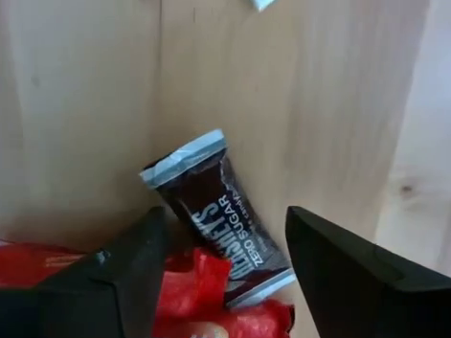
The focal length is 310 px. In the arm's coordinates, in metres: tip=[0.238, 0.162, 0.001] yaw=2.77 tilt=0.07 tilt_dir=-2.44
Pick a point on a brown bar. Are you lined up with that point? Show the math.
Brown bar: pixel (209, 195)
Spot straight below the gripper: (235, 223)
Gap right in the picture ≈ -0.008 m
Gap up in the picture ≈ 0.011 m
Picture right, in the arm's axes = (cos(yaw), sin(yaw)) = (cos(2.77), sin(2.77)) = (-0.932, 0.363)
Picture up, in the arm's axes = (-sin(yaw), cos(yaw)) = (-0.363, -0.932)
Move = gap right * picture right + gap up * picture up = -0.008 * (-0.932, 0.363) + 0.011 * (-0.363, -0.932) = (0.003, -0.013) m
New position = tip + move = (0.238, 0.162) + (0.003, -0.013) = (0.241, 0.149) m
Length of the move = sqrt(0.003^2 + (-0.013)^2) = 0.013 m
Lined up (within 0.02 m)? 0.013 < 0.02, so yes
